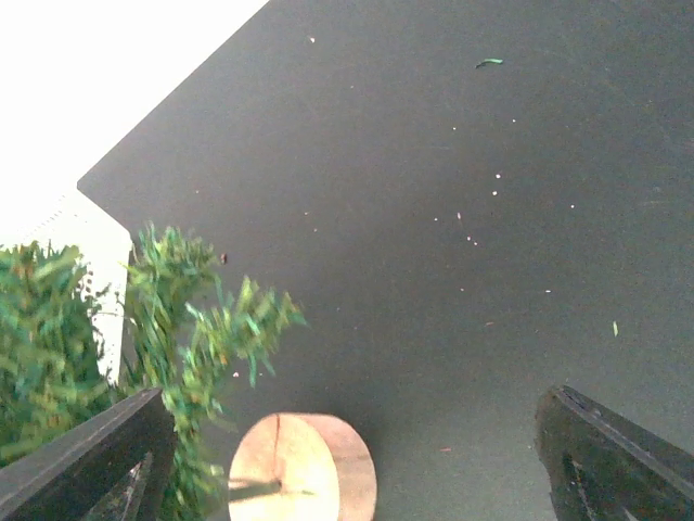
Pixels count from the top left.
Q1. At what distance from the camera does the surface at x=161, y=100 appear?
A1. The surface at x=161, y=100 sits about 26.0 in away.

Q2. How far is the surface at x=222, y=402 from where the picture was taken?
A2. Roughly 15.5 in from the viewpoint.

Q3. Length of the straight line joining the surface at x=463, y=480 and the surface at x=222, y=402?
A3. 9.0 in

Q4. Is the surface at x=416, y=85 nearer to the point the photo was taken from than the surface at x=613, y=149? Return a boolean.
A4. false

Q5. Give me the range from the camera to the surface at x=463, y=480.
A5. It's about 10.5 in away.

